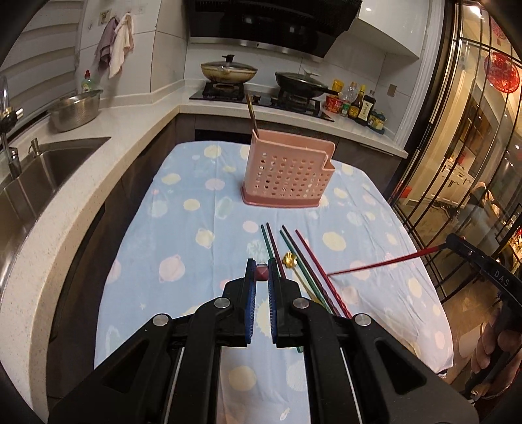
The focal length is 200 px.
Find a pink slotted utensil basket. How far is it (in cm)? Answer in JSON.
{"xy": [290, 170], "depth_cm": 37.6}
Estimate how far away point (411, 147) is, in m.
0.98
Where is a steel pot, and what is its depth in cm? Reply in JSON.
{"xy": [225, 72], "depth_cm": 81.3}
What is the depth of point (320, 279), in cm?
32.0
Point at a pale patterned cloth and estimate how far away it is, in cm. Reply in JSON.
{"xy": [192, 234], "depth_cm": 33.3}
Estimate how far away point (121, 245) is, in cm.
28.2
